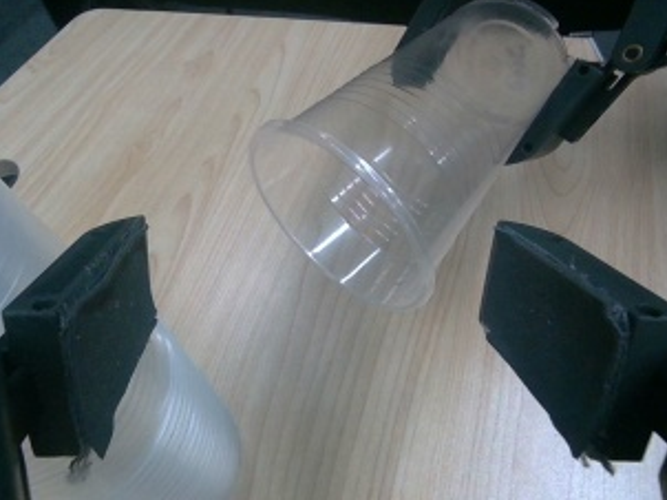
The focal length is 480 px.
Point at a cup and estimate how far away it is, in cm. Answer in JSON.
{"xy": [372, 171], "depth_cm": 11.2}
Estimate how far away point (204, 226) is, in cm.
30.5
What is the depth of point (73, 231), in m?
0.32
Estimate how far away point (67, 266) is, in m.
0.08
